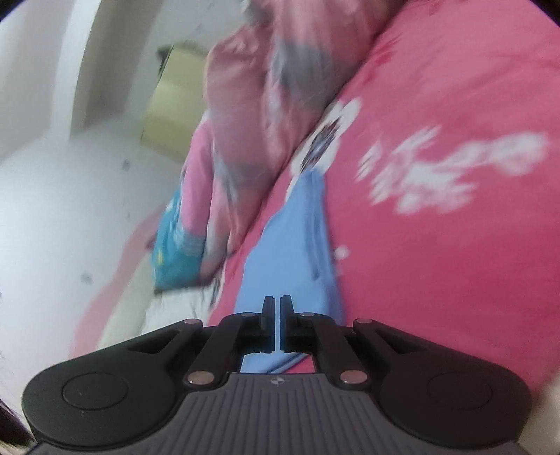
Question: Give me the depth of the surface at column 78, row 348. A rough figure will do.
Answer: About 1028 mm.

Question: What is the depth value of the surface at column 331, row 352? A rough figure will do.
Answer: Looks like 68 mm.

Question: Not the pixel distance, the real one: how far is the surface at column 331, row 352 from the surface at column 151, row 92? A rough figure will do.
Answer: My estimate is 2998 mm.

Question: how much behind the surface at column 379, row 169 is the surface at column 124, row 253
A rough figure will do.
Answer: It's 1331 mm deeper.

